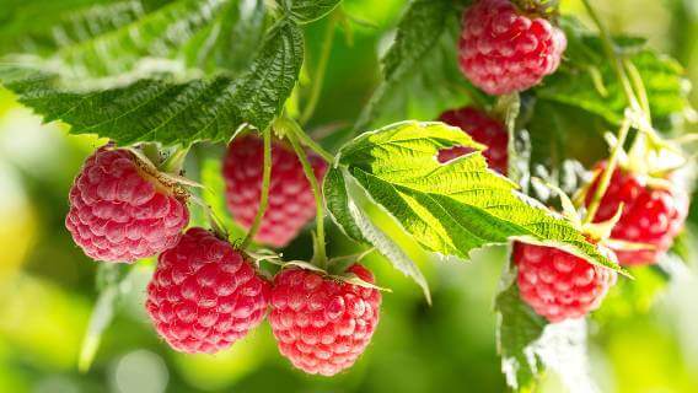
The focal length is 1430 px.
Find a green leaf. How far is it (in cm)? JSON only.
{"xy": [454, 193], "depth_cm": 24.1}
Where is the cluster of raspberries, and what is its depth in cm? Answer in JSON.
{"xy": [218, 269], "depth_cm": 24.7}
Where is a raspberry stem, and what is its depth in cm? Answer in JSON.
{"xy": [317, 197], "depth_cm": 24.9}
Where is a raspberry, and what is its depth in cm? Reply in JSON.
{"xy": [205, 294], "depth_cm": 24.9}
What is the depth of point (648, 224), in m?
0.27
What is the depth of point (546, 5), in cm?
25.7
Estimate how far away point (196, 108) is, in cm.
22.6
